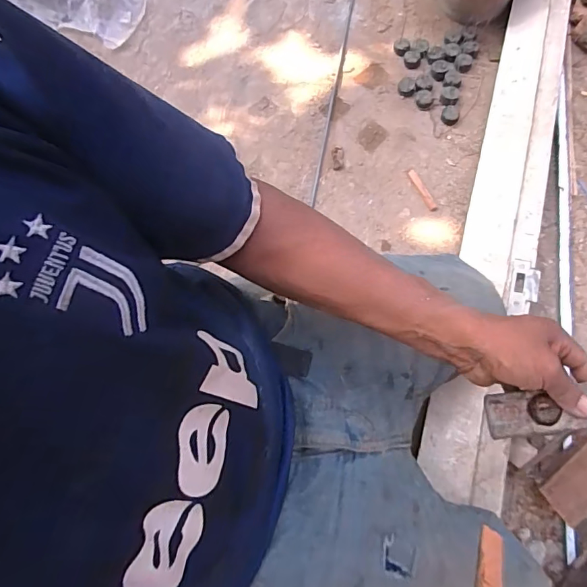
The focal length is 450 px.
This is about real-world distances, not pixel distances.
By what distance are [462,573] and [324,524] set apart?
0.143m

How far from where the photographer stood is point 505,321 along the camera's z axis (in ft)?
1.199

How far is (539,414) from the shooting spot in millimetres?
383

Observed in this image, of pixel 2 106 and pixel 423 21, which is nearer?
pixel 2 106

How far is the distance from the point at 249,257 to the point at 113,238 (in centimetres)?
16.2

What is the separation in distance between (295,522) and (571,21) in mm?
1037

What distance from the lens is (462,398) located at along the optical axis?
25.64 inches

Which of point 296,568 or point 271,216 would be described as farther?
point 296,568

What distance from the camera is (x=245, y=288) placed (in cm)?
51.8

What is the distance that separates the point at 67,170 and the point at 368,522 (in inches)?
16.27

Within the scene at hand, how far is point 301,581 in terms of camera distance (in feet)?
1.469

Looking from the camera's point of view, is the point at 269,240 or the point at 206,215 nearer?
the point at 206,215

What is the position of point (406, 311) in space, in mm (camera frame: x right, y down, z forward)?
(98, 13, 380)

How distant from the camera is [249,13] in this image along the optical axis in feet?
3.249

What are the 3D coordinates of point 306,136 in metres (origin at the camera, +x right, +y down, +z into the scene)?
(0.031, -0.321, 0.878)

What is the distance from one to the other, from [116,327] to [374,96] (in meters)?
0.802

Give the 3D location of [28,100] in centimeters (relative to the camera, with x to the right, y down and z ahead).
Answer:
(-11.2, -8.6, 20.4)

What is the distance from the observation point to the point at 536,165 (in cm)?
69.6

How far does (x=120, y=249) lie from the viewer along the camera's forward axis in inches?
9.68

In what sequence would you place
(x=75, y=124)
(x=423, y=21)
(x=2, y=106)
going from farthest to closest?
(x=423, y=21)
(x=75, y=124)
(x=2, y=106)

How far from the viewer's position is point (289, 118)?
2.947 feet

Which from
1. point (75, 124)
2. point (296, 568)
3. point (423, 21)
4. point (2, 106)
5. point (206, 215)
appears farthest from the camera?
point (423, 21)

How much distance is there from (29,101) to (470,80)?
2.842 feet
